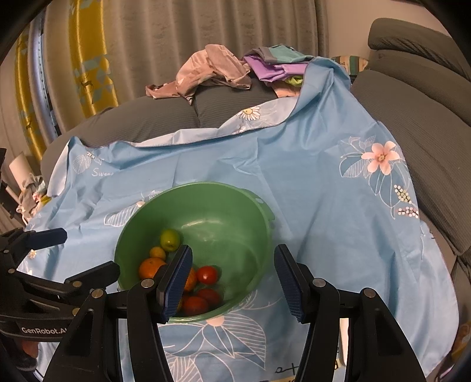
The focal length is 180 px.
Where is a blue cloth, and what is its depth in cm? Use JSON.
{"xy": [309, 182], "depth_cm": 39.4}
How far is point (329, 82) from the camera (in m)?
0.426
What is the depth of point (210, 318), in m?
0.139
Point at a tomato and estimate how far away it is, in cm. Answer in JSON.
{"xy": [206, 274], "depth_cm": 22.8}
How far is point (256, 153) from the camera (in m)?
0.456
